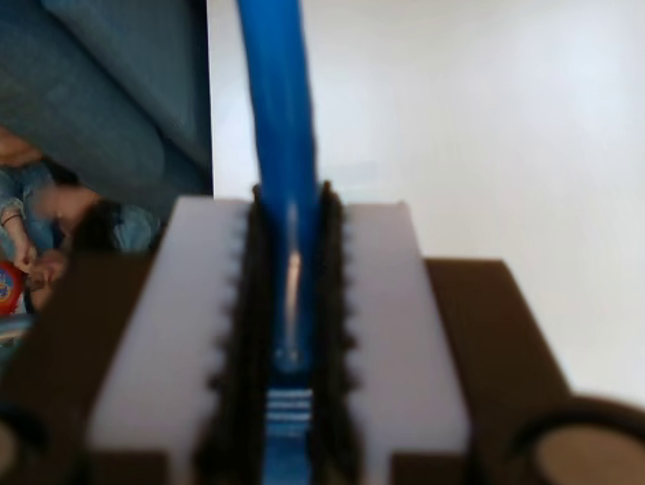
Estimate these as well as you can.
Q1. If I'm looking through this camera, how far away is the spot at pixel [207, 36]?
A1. The z-distance from the camera to the spot at pixel [207, 36] is 1.87 meters.

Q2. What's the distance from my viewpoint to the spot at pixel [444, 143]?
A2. In this image, the depth of the spot at pixel [444, 143] is roughly 1.76 meters.

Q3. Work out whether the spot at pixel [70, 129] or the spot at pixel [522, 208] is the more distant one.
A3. Between the spot at pixel [70, 129] and the spot at pixel [522, 208], the greater distance from the camera belongs to the spot at pixel [522, 208].

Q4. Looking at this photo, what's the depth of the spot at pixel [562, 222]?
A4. The picture puts the spot at pixel [562, 222] at a depth of 1.69 meters.

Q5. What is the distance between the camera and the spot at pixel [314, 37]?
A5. The camera is separated from the spot at pixel [314, 37] by 1.84 meters.

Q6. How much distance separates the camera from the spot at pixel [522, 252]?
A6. Looking through the camera, the spot at pixel [522, 252] is about 1.71 meters away.

